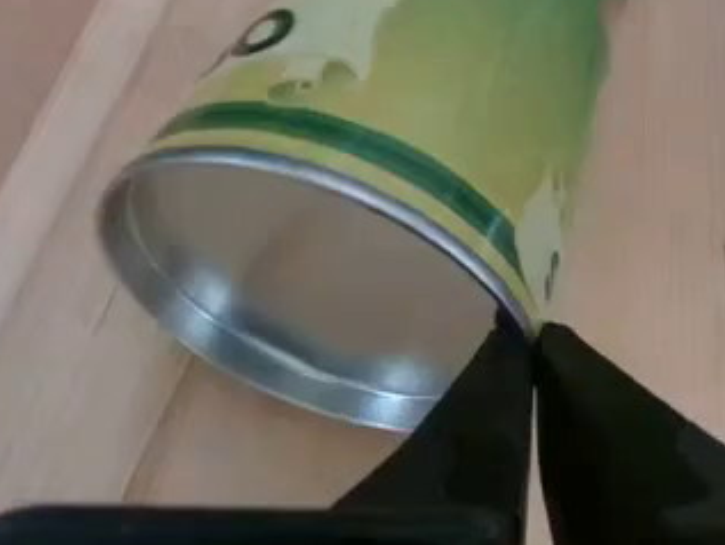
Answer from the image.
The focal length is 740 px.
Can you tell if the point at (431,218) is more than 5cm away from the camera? Yep
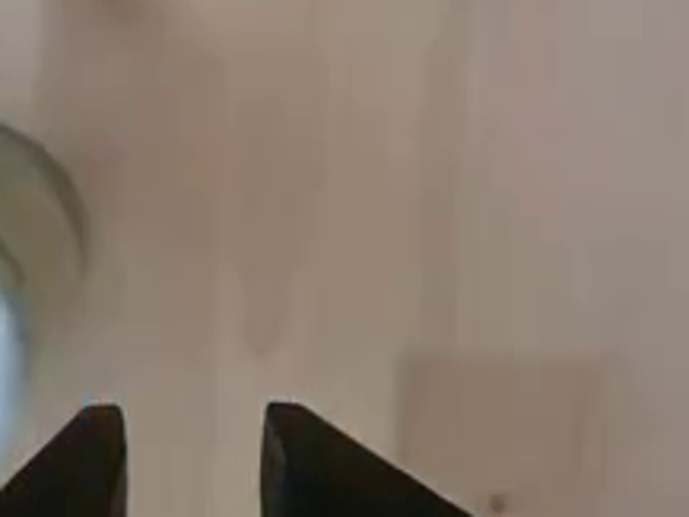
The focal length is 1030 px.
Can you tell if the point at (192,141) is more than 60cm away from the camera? Nope
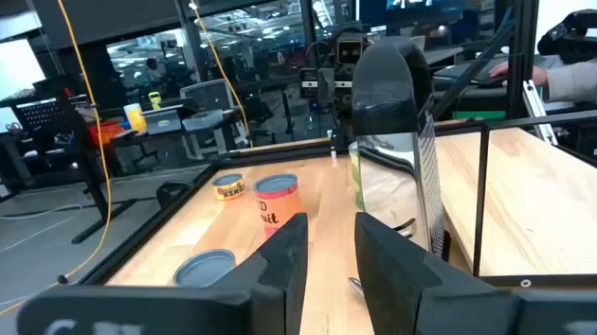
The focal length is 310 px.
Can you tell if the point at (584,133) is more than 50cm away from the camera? Yep
